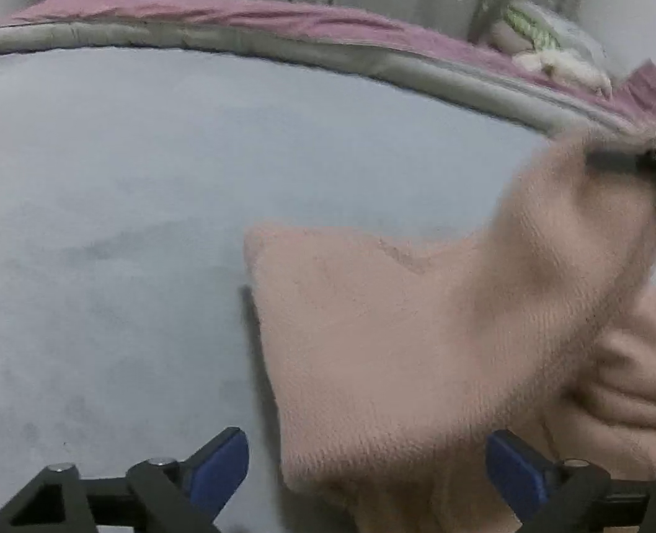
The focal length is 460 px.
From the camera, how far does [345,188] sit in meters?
0.46

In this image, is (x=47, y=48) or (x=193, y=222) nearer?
(x=193, y=222)

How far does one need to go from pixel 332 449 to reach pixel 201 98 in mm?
577

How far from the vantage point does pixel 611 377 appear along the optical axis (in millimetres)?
267

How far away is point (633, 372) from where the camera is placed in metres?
0.27

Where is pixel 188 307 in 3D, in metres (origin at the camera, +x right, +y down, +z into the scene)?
(-0.086, 0.024, 0.277)

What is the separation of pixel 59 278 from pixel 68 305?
3.0cm

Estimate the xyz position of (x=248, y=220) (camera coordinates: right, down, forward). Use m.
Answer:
(-0.065, -0.038, 0.371)

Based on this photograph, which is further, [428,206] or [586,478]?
[428,206]

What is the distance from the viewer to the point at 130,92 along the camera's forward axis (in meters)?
0.60

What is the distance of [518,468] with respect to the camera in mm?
101

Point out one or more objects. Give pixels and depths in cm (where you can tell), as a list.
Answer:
- sleeve (567, 245)
- grey bed (52, 245): 30.0 cm
- pink knitted sweater (399, 346)

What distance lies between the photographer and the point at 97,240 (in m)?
0.32

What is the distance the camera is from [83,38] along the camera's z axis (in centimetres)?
82.0

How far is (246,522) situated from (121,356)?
0.382 feet

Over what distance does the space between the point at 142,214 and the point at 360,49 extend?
66.4 cm

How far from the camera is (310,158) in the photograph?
497 mm

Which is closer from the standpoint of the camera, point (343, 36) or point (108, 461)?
point (108, 461)
